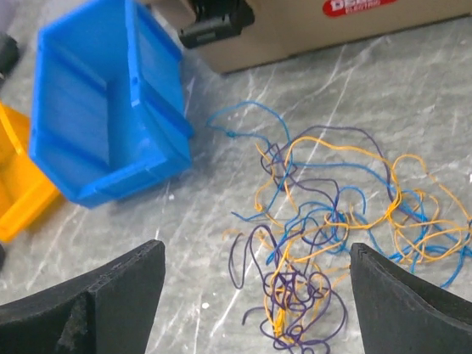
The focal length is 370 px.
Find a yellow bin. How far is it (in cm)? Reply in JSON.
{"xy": [4, 191], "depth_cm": 57.3}
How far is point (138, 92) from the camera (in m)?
0.371
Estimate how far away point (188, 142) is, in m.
0.476
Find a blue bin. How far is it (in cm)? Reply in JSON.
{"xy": [111, 131], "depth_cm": 53.1}
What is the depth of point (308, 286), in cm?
35.9
